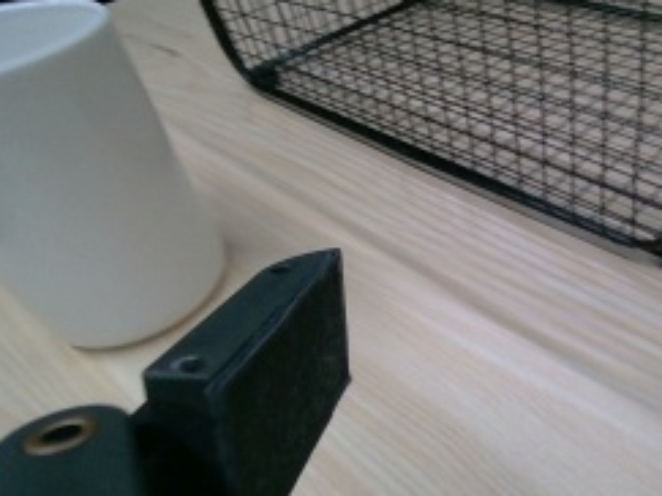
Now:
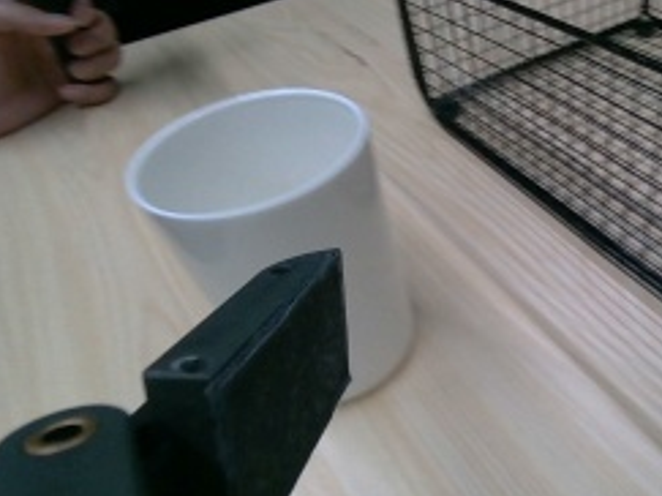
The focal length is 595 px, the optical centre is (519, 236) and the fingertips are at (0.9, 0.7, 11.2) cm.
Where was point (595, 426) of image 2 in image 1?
[418, 308]
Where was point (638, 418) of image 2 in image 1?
[462, 293]
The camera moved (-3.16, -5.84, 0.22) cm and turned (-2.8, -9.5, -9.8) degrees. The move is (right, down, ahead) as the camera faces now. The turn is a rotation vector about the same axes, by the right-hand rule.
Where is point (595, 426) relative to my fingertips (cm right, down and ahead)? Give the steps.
In image 1: (418, 308)
Lens distortion: small
Corrected for the turn = (418, 308) rotated by (2.8, 9.5, 9.8) degrees = (509, 268)
Parallax in y = 268 - 426 = -158 px
Pixels from centre = 268 - 236 = 32 px
Depth = (focal length × move down - pixels from centre × move ahead) / parallax = (595 × (-5.84) - 32 × 0.22) / (-158) = (-3474.8 - 7.04) / (-158) = -3481.84 / (-158) = 22.0 cm
Right of the camera = (x - centre x) × depth / focal length = (595 - 519) × 22.0 / 595 = 2.8 cm
Down from the camera = (y - centre y) × depth / focal length = (426 - 236) × 22.0 / 595 = 7.0 cm
From the fingertips = (right, down, depth) - fingertips = (2.8, 7.0, 22.0) - (0.9, 0.7, 11.2) = (1.9, 6.3, 10.8) cm
If I closed now, would that point be between the fingertips? no
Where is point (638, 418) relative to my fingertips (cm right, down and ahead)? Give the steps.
In image 1: (462, 293)
Lens distortion: small
Corrected for the turn = (462, 293) rotated by (2.8, 9.5, 9.8) degrees = (554, 262)
Parallax in y = 262 - 418 = -156 px
Pixels from centre = 262 - 236 = 26 px
Depth = (focal length × move down - pixels from centre × move ahead) / parallax = (595 × (-5.84) - 26 × 0.22) / (-156) = (-3474.8 - 5.72) / (-156) = -3480.52 / (-156) = 22.3 cm
Right of the camera = (x - centre x) × depth / focal length = (638 - 519) × 22.3 / 595 = 4.5 cm
Down from the camera = (y - centre y) × depth / focal length = (418 - 236) × 22.3 / 595 = 6.8 cm
From the fingertips = (right, down, depth) - fingertips = (4.5, 6.8, 22.3) - (0.9, 0.7, 11.2) = (3.6, 6.1, 11.1) cm
If I closed now, would that point be between the fingertips? no
